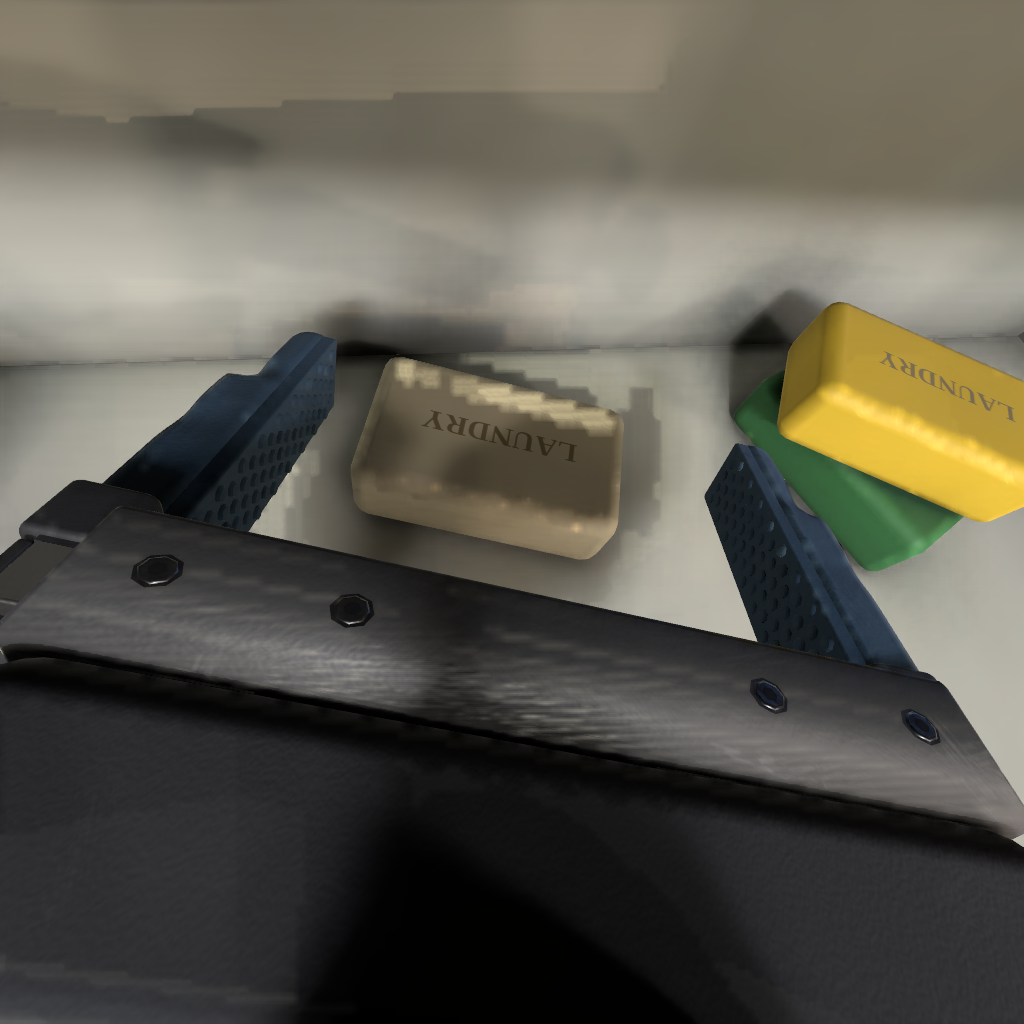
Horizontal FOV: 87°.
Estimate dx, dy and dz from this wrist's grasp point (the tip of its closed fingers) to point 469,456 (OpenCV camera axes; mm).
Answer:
(-20, 7, 21)

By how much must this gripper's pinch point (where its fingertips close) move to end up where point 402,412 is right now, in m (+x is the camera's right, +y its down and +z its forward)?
(-0.042, -0.007, 0.024)

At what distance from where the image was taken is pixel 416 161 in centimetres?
15.4

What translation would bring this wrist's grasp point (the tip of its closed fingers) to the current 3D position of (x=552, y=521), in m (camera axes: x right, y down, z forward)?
(0.006, 0.028, 0.020)

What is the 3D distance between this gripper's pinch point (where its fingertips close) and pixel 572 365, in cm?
9.9

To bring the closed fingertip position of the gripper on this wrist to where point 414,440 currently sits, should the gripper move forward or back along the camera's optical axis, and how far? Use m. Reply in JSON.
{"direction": "forward", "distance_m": 0.020}

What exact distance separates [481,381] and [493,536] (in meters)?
0.054

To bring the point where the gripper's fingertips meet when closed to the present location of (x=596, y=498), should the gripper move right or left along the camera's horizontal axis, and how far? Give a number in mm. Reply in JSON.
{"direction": "right", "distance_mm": 21}

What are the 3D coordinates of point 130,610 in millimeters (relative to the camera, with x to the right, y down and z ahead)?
(-38, 10, 53)

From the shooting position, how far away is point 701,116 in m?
0.160

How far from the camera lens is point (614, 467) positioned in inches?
7.16

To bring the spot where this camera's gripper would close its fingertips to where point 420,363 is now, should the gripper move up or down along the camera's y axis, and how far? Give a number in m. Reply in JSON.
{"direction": "up", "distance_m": 0.026}

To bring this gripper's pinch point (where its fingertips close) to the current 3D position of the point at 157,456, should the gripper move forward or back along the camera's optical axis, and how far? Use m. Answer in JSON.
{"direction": "back", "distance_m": 0.062}

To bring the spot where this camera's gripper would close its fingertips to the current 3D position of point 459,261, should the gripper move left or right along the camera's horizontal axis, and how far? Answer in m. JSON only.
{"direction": "left", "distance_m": 0.025}

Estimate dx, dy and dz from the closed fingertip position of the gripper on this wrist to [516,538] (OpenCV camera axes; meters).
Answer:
(-0.005, 0.034, 0.033)

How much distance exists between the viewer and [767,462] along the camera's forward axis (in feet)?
0.471

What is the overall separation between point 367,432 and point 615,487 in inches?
3.24

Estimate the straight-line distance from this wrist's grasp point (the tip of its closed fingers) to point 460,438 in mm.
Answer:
33

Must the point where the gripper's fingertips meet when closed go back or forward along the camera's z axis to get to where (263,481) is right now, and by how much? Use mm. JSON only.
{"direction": "back", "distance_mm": 43}

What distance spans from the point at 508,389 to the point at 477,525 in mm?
49
